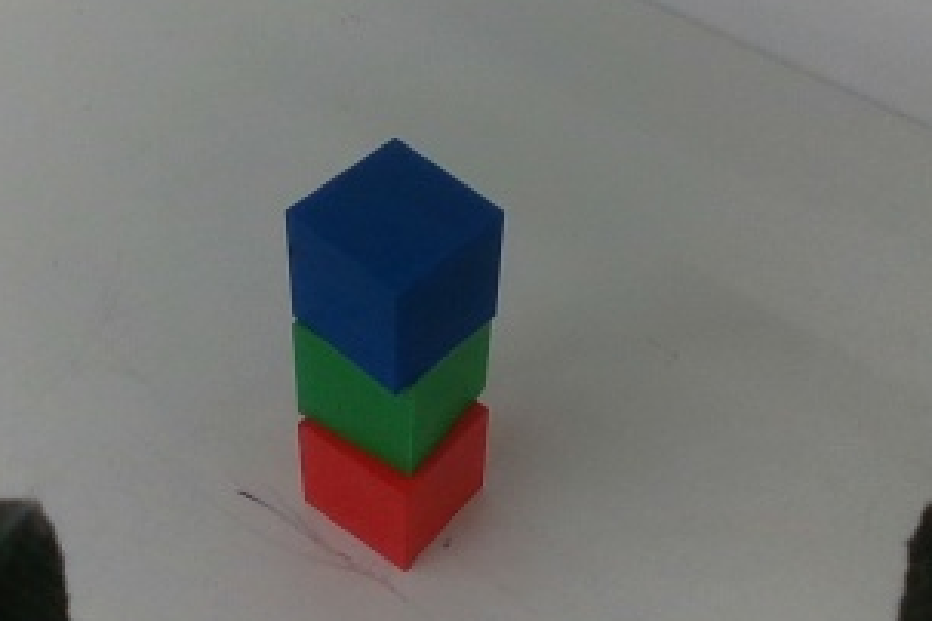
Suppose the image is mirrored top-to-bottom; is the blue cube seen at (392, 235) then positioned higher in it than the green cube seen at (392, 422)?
No

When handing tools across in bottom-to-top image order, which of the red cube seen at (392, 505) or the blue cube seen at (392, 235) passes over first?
The red cube

